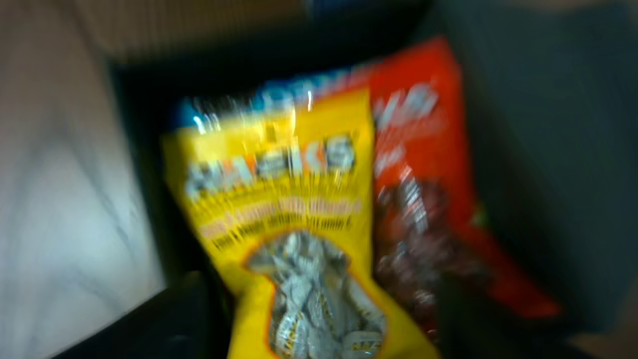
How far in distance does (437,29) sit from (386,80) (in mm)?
44

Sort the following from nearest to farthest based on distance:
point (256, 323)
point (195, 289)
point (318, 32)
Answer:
point (195, 289) → point (256, 323) → point (318, 32)

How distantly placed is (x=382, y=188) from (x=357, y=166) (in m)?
0.019

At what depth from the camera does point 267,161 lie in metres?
0.164

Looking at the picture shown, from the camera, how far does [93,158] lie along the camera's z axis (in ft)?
0.716

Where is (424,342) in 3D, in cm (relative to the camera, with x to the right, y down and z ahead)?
(5.2, 7.9, 15.3)

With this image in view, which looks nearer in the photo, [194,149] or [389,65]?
[194,149]

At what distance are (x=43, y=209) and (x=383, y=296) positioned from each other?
0.220 metres

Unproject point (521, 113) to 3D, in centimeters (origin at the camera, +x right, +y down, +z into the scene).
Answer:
(12.0, -3.8, 18.7)

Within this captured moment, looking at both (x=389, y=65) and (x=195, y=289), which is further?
(x=389, y=65)

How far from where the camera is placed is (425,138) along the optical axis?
6.99 inches

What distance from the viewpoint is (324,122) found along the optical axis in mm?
170

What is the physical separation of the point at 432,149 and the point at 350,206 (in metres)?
0.057

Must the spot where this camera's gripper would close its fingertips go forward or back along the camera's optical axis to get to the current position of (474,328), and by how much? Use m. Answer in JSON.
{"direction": "back", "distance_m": 0.025}

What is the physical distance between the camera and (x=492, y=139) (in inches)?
6.87

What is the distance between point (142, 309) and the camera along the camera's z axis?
0.071 meters

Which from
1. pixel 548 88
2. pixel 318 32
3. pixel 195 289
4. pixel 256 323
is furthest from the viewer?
pixel 548 88

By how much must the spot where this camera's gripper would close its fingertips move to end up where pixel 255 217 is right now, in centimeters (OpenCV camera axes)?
(-3.0, -1.5, 6.7)

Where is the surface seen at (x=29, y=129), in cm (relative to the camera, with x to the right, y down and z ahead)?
(-19.4, -3.3, 21.7)

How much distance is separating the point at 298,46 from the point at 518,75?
0.454ft

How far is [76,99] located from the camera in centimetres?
22.4

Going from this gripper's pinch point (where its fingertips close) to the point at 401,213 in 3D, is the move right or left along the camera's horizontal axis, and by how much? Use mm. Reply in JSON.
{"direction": "right", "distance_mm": 46}

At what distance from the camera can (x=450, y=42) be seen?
0.183 m

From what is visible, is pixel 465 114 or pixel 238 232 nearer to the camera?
pixel 238 232

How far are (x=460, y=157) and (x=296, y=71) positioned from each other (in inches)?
4.69

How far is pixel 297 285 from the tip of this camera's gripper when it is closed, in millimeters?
66

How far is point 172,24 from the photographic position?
0.791 ft
